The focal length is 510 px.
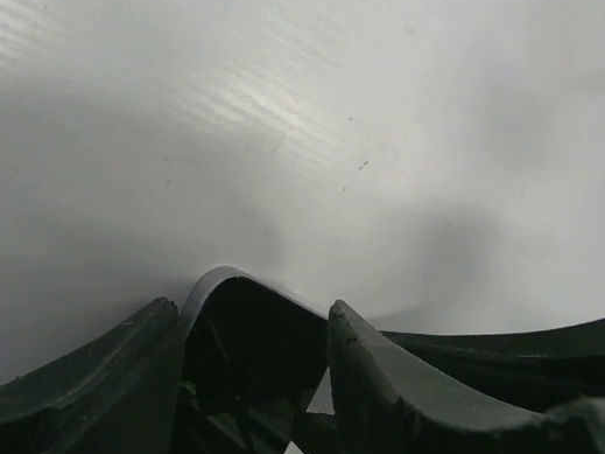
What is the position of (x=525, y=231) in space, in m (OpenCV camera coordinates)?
(0.126, 0.003, 0.296)

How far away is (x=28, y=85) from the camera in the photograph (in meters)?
0.109

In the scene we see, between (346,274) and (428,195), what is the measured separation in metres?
0.054

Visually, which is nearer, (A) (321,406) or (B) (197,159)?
(B) (197,159)

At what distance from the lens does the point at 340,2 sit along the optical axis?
0.536 feet

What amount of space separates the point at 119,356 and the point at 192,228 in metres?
0.059

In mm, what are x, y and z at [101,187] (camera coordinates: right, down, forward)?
(-51, -10, 126)

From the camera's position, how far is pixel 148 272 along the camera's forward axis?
14.1 cm

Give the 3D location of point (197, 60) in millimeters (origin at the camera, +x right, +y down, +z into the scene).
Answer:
(-28, -44, 135)

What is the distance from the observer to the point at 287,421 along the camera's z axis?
18.5 cm

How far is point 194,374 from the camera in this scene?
15.3 centimetres

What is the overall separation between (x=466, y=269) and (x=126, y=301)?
0.596ft

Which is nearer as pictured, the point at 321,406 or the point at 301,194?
the point at 301,194

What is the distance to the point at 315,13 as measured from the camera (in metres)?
0.158

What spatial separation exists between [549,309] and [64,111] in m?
0.339

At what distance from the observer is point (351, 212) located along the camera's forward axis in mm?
192

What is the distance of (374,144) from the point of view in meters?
0.191

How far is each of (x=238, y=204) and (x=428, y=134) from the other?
0.095m

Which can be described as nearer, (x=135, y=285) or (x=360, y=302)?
(x=135, y=285)

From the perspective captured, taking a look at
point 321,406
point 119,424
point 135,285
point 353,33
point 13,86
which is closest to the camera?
point 119,424

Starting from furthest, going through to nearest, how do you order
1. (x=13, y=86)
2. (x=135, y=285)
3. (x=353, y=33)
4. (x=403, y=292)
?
(x=403, y=292) > (x=353, y=33) > (x=135, y=285) > (x=13, y=86)

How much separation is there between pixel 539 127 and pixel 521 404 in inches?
6.01

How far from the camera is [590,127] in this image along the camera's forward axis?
1.039ft
